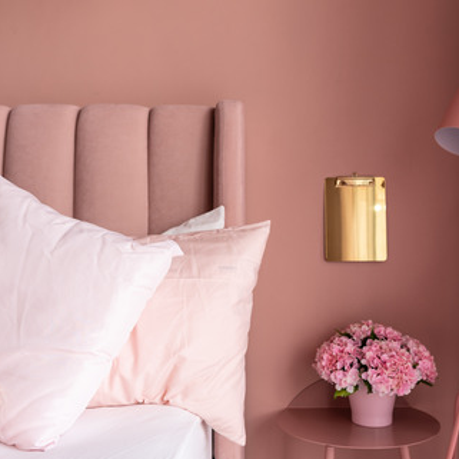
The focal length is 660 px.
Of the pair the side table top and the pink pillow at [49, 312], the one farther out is the side table top.
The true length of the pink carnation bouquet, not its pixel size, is 30 cm.
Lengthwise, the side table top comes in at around 40 cm.
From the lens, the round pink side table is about 160 cm away.
